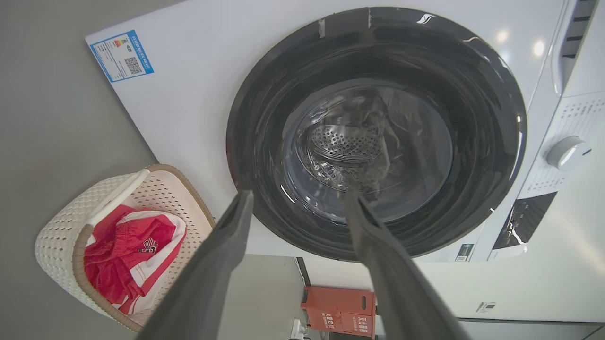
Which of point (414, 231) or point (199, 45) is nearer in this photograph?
point (199, 45)

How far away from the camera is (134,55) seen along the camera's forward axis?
0.392 m

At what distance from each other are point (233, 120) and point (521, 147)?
1.611 feet

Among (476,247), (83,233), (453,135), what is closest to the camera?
(83,233)

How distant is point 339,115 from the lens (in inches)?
17.56

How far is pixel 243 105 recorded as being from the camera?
40.5 cm

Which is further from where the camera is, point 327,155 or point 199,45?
point 327,155

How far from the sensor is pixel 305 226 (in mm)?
577

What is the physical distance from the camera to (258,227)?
2.000 ft

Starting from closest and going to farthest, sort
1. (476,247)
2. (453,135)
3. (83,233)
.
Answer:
1. (83,233)
2. (453,135)
3. (476,247)

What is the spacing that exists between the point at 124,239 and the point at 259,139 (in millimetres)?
305

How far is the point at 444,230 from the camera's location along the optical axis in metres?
0.479

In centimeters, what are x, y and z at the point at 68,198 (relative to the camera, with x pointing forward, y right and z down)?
(38.5, -40.8, 3.6)

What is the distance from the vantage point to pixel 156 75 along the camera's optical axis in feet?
1.346

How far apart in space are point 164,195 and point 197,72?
26.4cm

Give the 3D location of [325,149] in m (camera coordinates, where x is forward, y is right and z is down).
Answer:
(0.504, 0.051, -0.062)

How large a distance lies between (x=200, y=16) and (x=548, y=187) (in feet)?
2.293

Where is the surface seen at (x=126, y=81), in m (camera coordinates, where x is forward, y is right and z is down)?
(0.427, -0.333, -0.183)

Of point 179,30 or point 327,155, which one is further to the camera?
point 327,155

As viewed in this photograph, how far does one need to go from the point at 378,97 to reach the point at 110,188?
1.529ft

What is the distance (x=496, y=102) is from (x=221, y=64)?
0.433 metres

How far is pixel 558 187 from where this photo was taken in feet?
1.411

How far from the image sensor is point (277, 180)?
513 mm
